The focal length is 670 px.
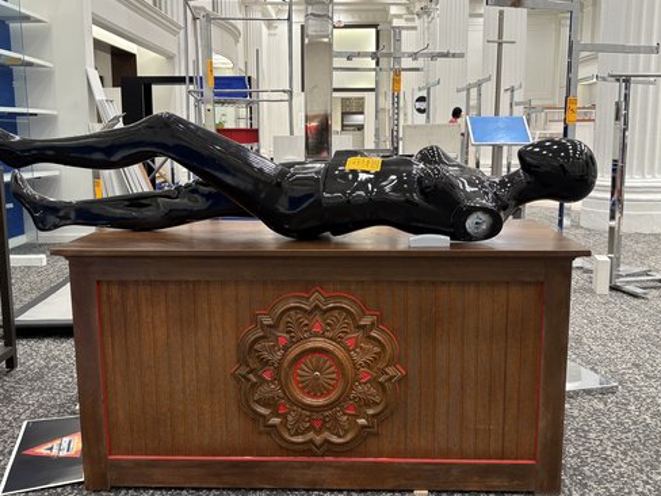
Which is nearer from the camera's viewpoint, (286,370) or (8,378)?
(286,370)

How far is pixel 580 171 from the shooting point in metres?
1.78

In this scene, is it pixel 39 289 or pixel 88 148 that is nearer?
pixel 88 148

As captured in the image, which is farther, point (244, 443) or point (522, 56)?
point (522, 56)

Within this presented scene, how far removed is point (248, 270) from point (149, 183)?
2.32m

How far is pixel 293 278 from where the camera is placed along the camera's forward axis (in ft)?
5.66

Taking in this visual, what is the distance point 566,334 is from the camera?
1.73 meters

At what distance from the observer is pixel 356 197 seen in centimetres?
175

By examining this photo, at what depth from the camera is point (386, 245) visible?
174 cm

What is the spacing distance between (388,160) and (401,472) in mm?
856

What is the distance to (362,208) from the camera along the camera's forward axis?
5.77 ft

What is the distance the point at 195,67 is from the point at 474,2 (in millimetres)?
20024

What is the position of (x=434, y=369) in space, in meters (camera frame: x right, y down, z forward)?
(0.28, 0.32, 1.78)

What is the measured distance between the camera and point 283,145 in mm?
6585

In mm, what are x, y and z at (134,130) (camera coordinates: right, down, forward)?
(-527, -315, 1798)

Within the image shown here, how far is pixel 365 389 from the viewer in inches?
69.9

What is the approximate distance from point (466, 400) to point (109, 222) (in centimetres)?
113

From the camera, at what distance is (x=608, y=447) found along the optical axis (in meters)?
2.14

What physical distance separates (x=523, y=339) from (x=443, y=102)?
51.3 ft

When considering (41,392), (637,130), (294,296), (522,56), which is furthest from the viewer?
(522,56)

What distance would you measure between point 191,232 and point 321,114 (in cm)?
143

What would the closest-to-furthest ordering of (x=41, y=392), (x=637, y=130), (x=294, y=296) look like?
(x=294, y=296)
(x=41, y=392)
(x=637, y=130)

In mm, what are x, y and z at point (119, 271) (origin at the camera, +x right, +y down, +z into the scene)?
(-551, 62, 1747)
